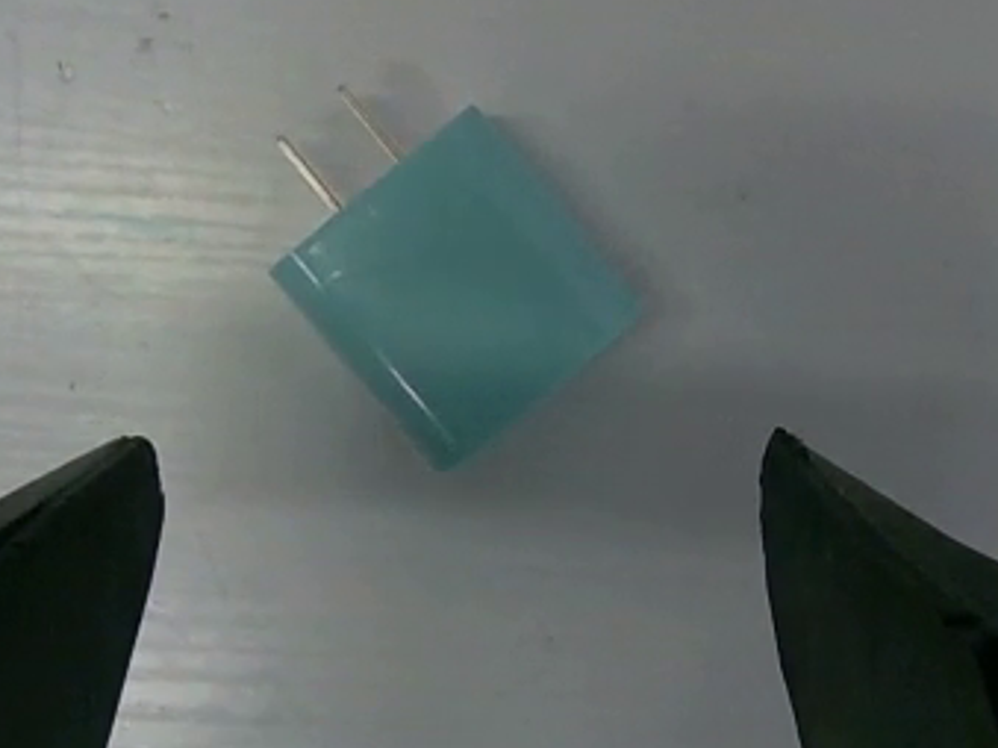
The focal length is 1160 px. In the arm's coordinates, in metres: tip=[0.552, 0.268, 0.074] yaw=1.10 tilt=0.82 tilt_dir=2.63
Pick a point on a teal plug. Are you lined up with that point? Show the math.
Teal plug: at (454, 284)
Going straight down, the gripper lands at: (453, 434)
Offset right in the image ≈ 0.000 m
Offset up in the image ≈ 0.022 m
Image right, in the arm's axes = (cos(yaw), sin(yaw)) = (cos(1.10), sin(1.10)) = (0.454, 0.891)
Image up, in the arm's axes = (-sin(yaw), cos(yaw)) = (-0.891, 0.454)
Move = offset right · image right + offset up · image up = 0.000 · (0.454, 0.891) + 0.022 · (-0.891, 0.454) = (-0.020, 0.010) m
New position = tip + move = (0.552, 0.268) + (-0.020, 0.010) = (0.532, 0.278) m
Length of the move = √((-0.020)² + 0.010²) = 0.022 m
Lined up (within 0.02 m)? 0.022 ≥ 0.02, so no
